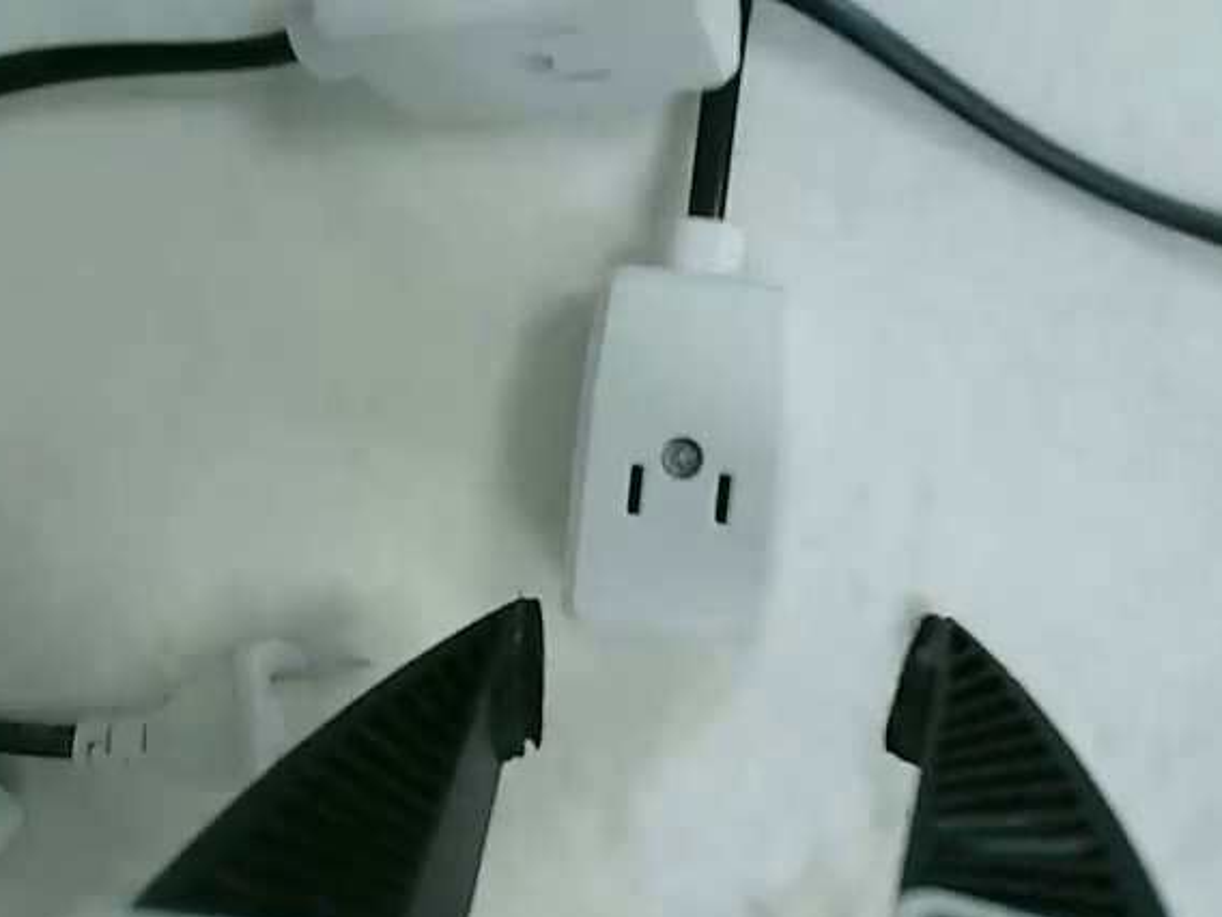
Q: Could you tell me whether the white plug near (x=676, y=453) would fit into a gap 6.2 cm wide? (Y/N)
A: Y
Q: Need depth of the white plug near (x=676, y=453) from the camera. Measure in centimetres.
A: 13.5 cm
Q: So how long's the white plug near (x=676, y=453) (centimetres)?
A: 5.8 cm
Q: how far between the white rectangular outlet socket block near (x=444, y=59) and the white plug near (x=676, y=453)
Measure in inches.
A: 2.3 in
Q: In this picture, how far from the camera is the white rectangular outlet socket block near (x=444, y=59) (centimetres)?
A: 12.3 cm
